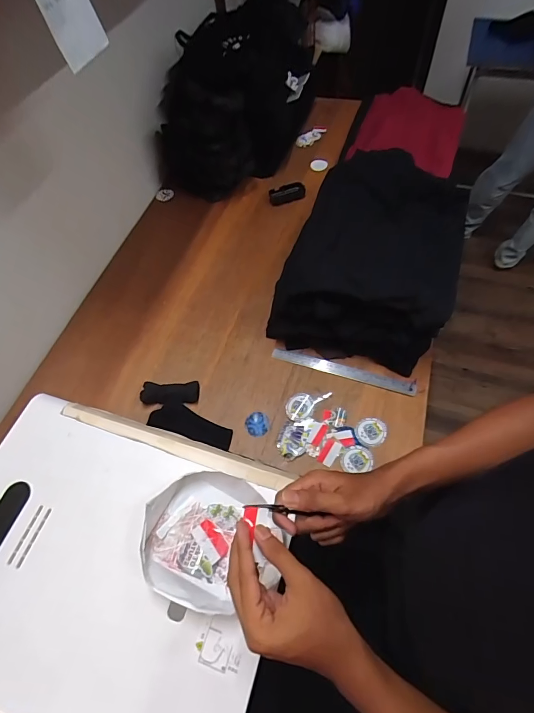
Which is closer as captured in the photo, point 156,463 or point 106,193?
point 156,463

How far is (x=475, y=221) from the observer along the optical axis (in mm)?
2004

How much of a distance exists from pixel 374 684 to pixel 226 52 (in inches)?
56.89

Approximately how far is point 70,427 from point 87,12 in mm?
582

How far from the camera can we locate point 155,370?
83.3 cm

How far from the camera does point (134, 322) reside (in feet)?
2.960

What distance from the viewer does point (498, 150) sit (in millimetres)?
2255

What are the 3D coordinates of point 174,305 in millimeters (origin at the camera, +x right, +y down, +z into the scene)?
(-241, -132, 946)

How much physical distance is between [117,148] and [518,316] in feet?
6.376

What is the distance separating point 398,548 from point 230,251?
0.830m

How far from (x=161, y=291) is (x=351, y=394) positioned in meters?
0.557

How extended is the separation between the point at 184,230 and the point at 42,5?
0.686 meters

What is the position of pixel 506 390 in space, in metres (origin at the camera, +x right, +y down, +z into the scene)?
(1.099, 0.154, 1.671)

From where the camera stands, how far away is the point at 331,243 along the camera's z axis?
3.372 ft

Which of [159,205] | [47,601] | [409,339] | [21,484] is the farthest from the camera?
[159,205]

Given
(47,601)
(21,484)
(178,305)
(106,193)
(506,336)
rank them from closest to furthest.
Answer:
(47,601) → (21,484) → (178,305) → (106,193) → (506,336)

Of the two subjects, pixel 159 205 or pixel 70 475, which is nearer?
pixel 70 475

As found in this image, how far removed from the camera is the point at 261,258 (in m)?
1.083

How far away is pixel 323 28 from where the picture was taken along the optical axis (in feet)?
5.406

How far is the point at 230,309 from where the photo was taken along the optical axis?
944mm

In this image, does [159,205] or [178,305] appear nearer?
[178,305]

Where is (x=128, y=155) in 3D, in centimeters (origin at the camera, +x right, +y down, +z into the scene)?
(-40.3, -58.3, 105.8)

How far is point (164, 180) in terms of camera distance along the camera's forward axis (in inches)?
47.04
